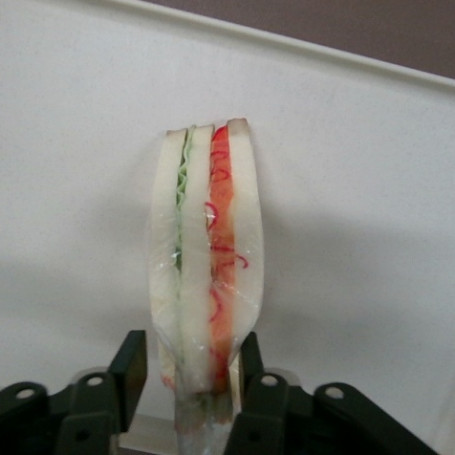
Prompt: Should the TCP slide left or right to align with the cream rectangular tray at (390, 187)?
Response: Right.

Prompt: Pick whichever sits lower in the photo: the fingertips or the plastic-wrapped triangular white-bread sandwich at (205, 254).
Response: The fingertips.

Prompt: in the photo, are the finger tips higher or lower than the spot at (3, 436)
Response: Higher.

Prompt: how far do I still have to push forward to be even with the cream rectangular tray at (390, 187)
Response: Approx. 0.063 metres.

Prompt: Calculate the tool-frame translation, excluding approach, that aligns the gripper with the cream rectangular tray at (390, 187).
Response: Right: 0.111 metres / up: 0.068 metres.

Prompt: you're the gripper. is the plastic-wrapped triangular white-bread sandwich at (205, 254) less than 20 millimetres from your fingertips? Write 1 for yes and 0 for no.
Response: 0

